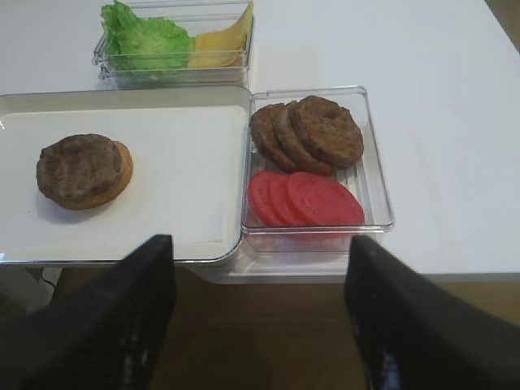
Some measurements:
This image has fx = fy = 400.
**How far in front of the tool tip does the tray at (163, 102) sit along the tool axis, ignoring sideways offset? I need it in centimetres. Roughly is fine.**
43cm.

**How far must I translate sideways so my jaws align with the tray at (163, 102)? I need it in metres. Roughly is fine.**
Probably 0.13m to the left.

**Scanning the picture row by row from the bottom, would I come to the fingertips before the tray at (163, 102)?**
Yes.

